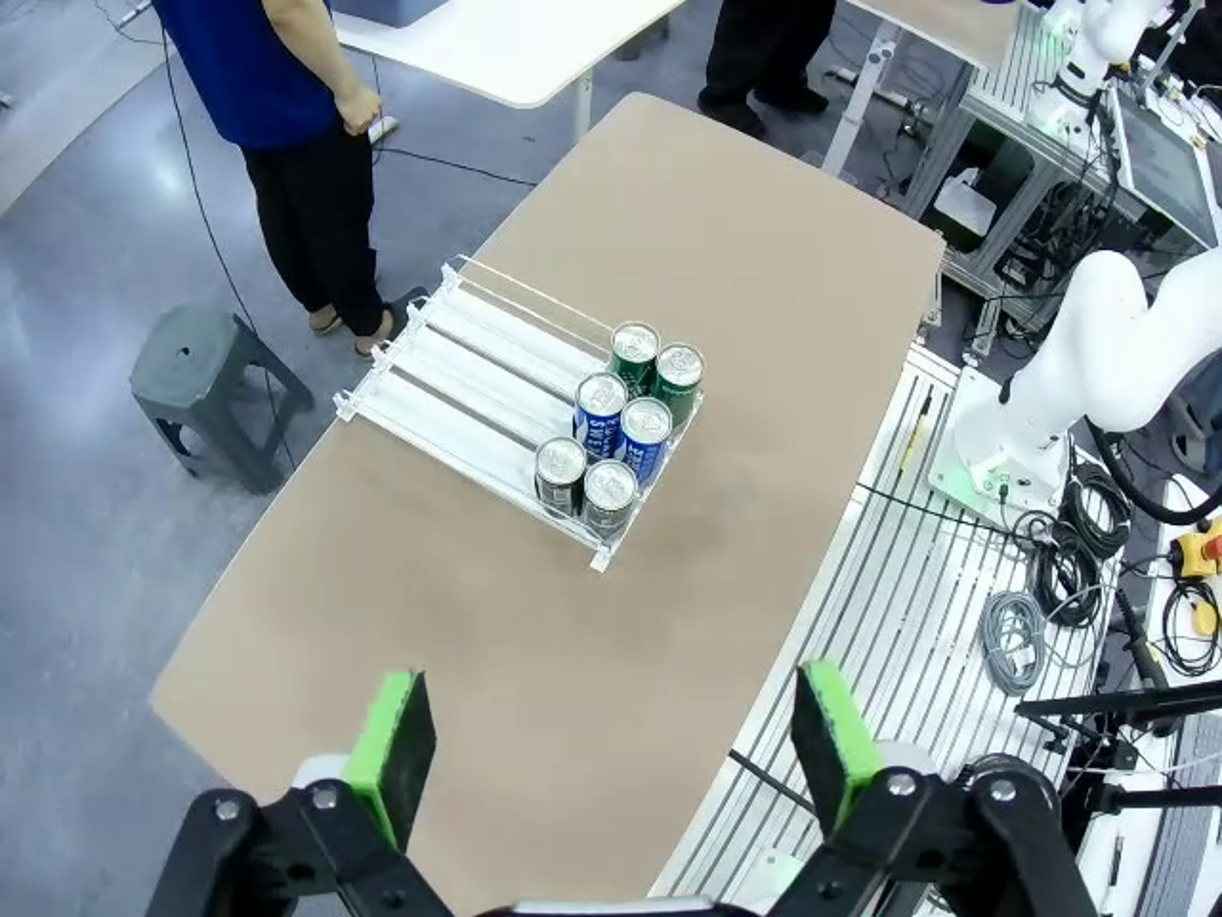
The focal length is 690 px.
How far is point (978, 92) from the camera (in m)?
1.409
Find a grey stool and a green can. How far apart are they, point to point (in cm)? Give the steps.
Grey stool: pixel (197, 352), depth ≈ 134.6 cm
Green can: pixel (680, 363), depth ≈ 70.2 cm
Gap across the image ≈ 102.3 cm
Depth gap = 134.6 − 70.2 = 64.4 cm
Straight-line distance = √(gap across the image² + depth gap²) = √(102.3² + 64.4²) = 120.9 cm
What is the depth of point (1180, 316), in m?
0.554
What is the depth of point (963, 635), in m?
0.896
